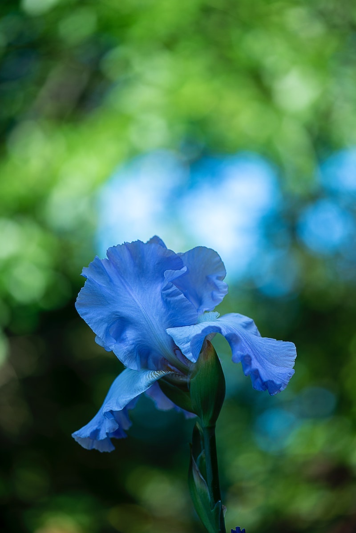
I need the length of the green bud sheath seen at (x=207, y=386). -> about 1.8 in
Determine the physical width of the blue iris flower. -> about 4.6 in
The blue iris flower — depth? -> about 16.2 in
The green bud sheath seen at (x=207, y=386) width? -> about 0.7 in
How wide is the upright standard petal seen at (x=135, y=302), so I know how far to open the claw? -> about 2.3 in
